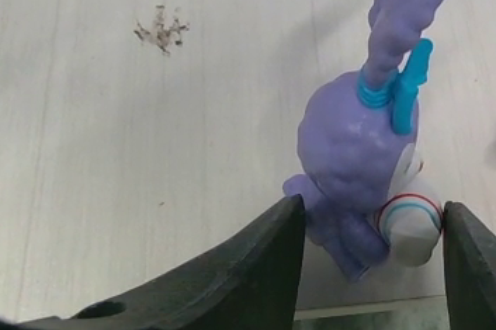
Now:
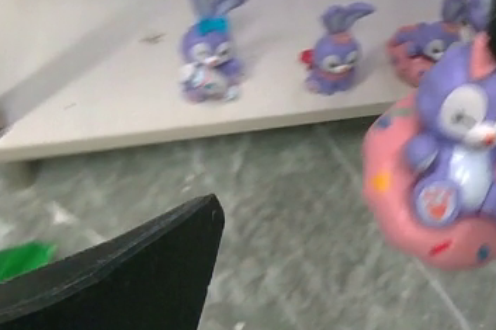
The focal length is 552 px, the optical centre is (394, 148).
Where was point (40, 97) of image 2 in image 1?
out of view
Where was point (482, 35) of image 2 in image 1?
moved
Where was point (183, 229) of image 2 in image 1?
on the gripper
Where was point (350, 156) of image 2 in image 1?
out of view
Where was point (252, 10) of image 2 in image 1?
out of view
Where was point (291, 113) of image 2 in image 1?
hidden
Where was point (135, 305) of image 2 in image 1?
on the gripper
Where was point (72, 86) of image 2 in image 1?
out of view
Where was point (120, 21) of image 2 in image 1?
out of view
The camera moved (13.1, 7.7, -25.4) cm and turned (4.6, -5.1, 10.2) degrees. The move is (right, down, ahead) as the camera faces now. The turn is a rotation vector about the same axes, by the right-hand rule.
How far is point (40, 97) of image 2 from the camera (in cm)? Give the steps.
Match in image 1: out of view, so can't triangulate
Depth by eye ≈ 39.0 cm
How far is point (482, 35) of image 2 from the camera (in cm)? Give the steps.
Match in image 1: it moved, so can't triangulate
Depth by eye ≈ 14.8 cm
